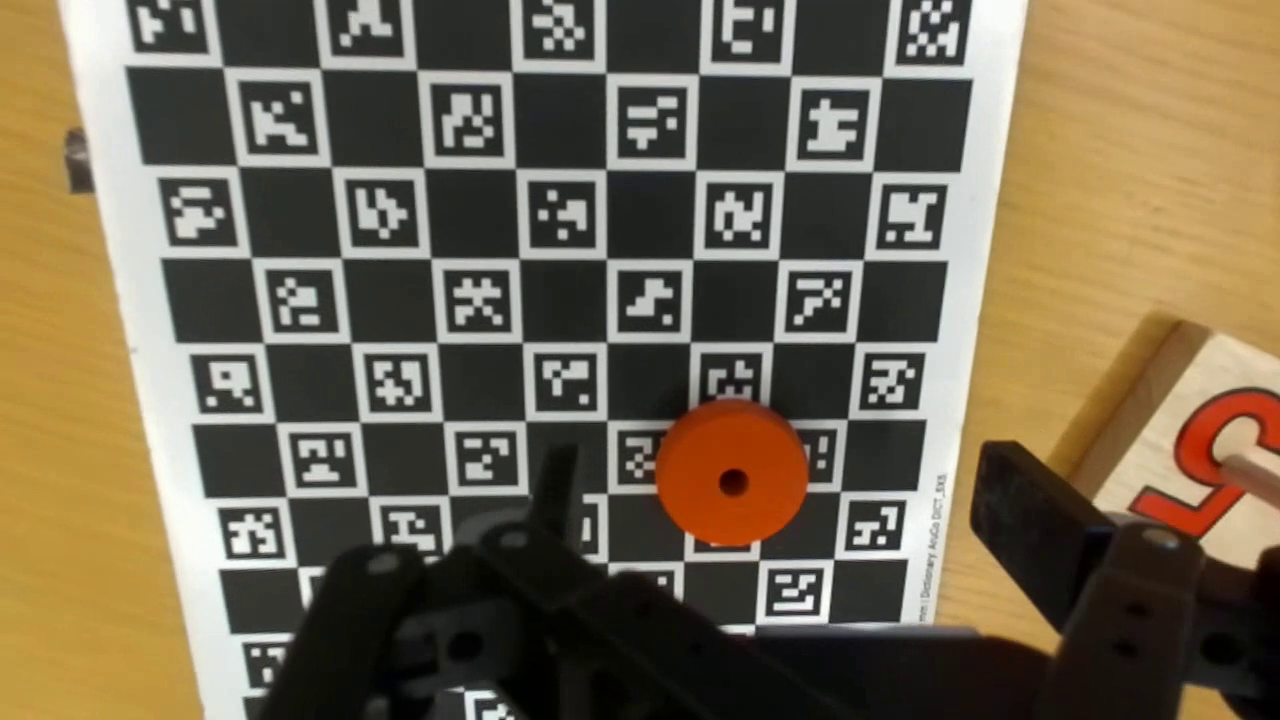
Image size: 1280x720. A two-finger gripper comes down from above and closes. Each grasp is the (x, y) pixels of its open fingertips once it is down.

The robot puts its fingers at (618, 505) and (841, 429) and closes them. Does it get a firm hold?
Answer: Yes

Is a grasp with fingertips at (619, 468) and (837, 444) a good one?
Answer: Yes

